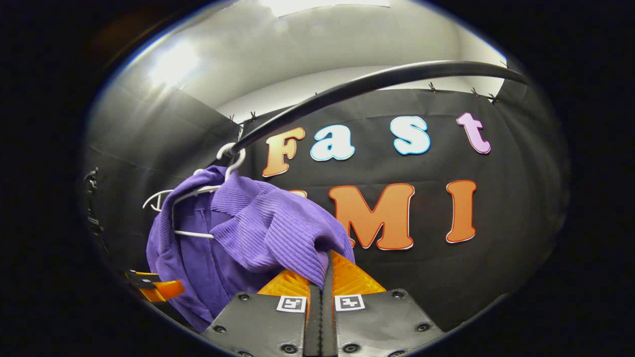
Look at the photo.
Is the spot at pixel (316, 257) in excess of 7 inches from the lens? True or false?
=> False.
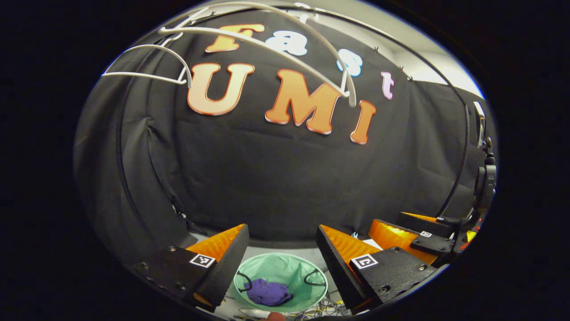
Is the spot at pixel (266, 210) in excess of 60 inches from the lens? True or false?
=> False.
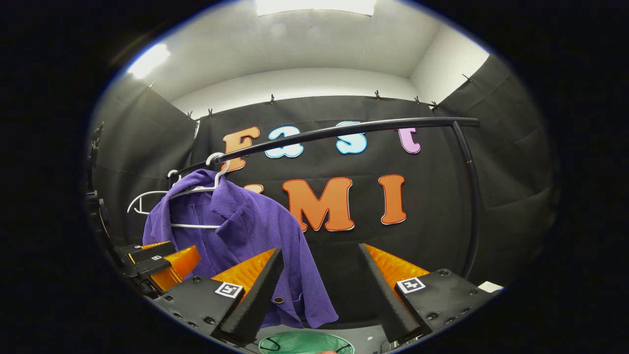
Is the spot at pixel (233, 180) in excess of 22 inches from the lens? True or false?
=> True.
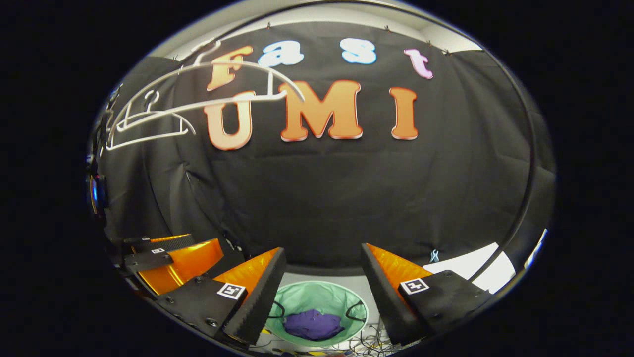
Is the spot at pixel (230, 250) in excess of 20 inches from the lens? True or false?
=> True.
